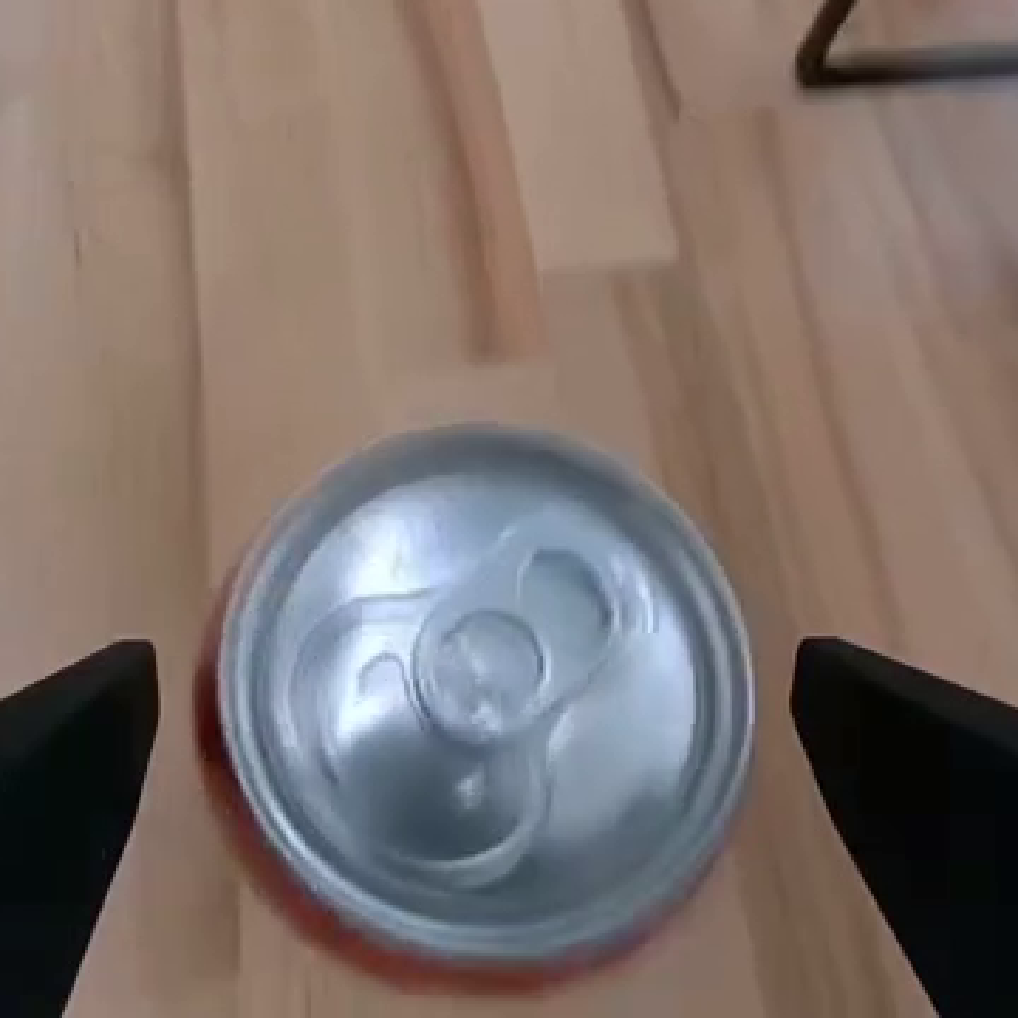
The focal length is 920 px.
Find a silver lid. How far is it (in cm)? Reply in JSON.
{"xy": [484, 668], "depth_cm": 9.2}
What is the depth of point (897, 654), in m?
0.22
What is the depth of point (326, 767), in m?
0.09
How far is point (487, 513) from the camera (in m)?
0.10
